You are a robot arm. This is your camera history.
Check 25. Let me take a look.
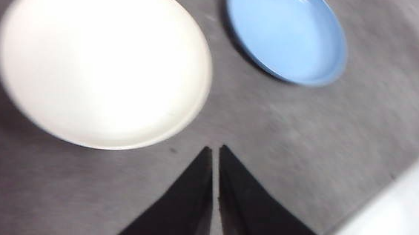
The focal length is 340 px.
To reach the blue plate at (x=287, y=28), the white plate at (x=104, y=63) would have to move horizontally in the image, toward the right.
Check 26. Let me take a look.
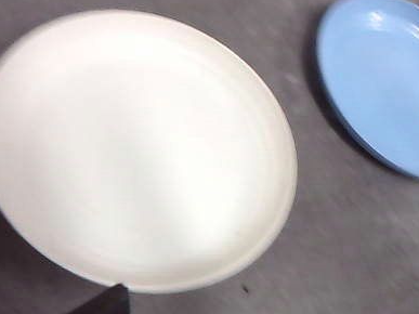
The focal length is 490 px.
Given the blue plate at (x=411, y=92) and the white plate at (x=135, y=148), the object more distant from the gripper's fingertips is the blue plate.
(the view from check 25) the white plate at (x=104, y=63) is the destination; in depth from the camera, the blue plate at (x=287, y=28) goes closer
